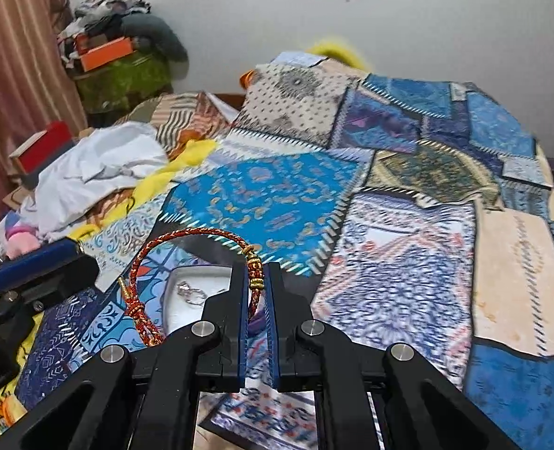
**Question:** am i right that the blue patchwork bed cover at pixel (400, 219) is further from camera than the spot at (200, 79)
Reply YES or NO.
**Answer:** NO

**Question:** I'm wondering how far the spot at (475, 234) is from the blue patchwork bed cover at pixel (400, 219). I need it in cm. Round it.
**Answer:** ~10 centimeters

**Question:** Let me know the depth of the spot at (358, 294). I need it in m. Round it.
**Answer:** ~0.25 meters

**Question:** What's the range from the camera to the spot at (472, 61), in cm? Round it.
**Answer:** ~101 centimeters

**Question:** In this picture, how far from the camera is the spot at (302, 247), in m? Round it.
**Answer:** ~0.32 meters

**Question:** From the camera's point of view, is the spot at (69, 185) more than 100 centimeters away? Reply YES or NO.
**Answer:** NO

